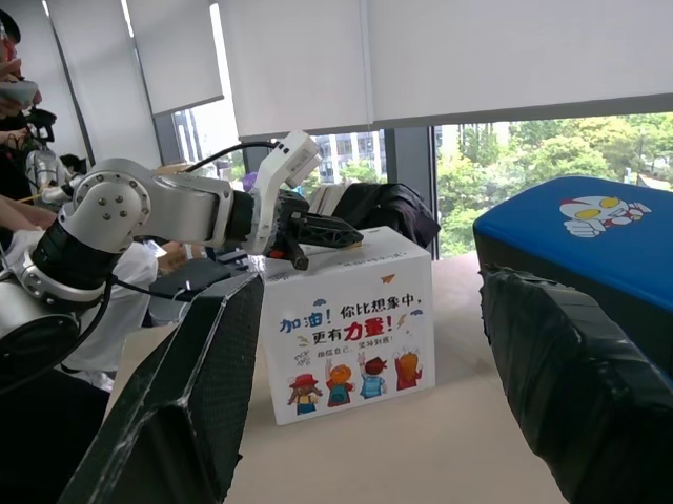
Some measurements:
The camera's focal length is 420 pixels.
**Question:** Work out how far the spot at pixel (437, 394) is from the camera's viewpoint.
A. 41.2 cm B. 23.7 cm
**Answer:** A

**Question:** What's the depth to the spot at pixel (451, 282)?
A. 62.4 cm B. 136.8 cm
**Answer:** A

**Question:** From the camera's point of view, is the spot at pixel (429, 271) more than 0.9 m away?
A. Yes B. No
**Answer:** B

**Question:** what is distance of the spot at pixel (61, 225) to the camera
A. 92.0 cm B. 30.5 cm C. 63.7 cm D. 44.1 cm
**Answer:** B

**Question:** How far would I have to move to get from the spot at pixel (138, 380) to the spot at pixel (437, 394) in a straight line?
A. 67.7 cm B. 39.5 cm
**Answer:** B

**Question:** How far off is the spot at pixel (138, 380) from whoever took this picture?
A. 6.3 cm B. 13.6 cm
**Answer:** A

